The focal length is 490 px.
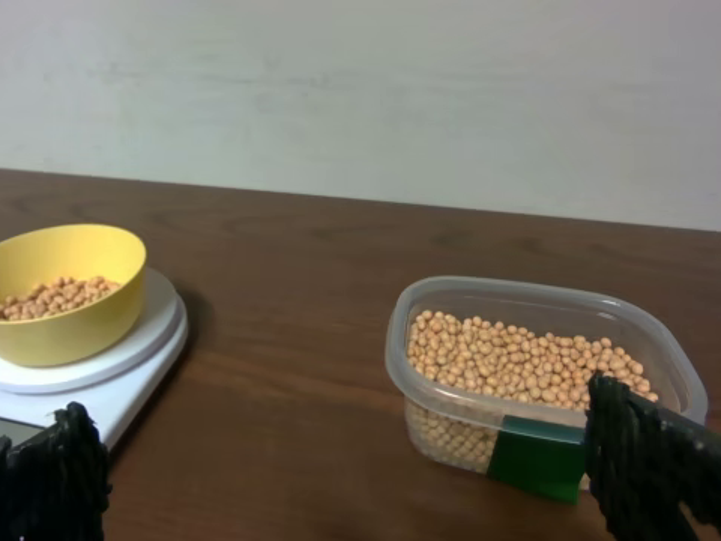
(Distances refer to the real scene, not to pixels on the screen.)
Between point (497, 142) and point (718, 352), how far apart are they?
0.30m

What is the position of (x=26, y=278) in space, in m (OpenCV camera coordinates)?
(-0.244, 0.006, 0.337)

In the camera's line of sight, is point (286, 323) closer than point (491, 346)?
No

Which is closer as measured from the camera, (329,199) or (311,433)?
(311,433)

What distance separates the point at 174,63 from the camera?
0.57 m

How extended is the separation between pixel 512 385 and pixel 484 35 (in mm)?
394

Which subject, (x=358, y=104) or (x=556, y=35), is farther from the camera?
(x=358, y=104)

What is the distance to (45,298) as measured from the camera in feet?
1.08

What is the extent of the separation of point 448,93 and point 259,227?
0.26m

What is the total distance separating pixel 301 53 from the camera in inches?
21.67

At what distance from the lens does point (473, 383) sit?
276 mm

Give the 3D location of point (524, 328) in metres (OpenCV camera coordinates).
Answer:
(0.108, 0.038, 0.331)

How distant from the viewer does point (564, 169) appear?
22.58 inches

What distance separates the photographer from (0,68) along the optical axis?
60.9cm

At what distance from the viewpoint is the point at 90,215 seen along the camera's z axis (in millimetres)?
563

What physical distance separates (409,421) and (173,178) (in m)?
0.51

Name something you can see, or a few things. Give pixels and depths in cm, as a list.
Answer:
- tub [535,374]: 29.2 cm
- green label [535,454]: 25.5 cm
- bowl [48,290]: 33.5 cm

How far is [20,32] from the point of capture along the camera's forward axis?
1.909 feet
